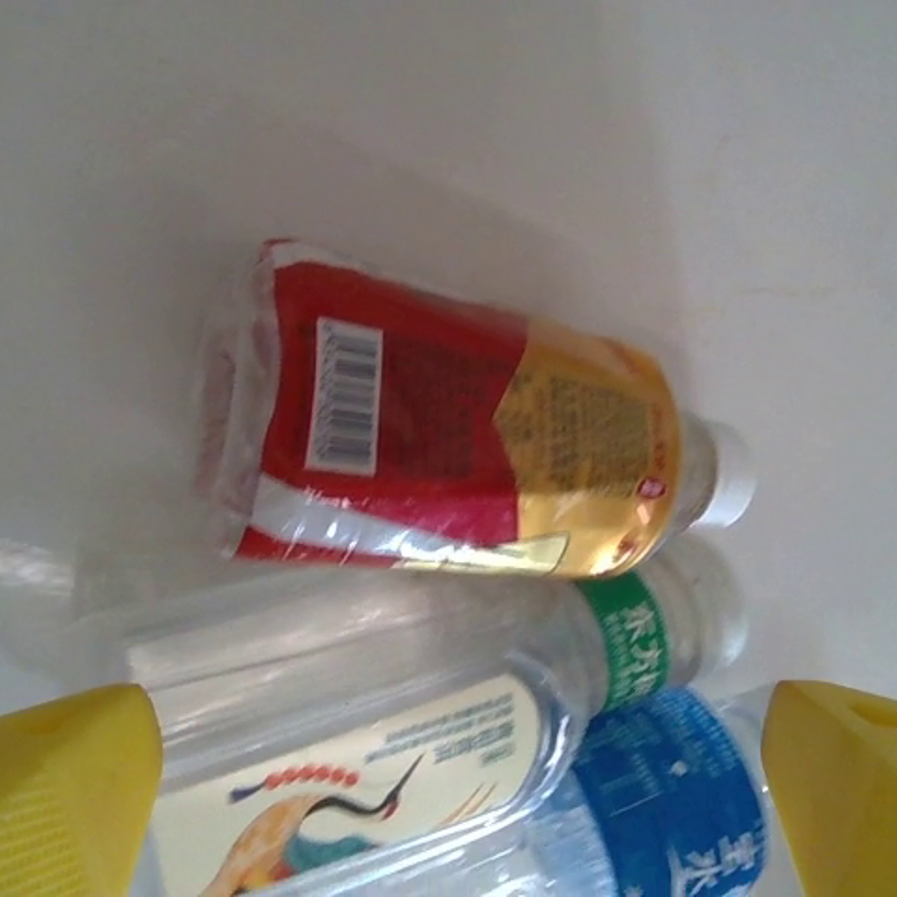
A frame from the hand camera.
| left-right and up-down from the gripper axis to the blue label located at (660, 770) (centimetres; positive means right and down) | (+5.2, +8.3) |
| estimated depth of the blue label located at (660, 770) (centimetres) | 18.6 |
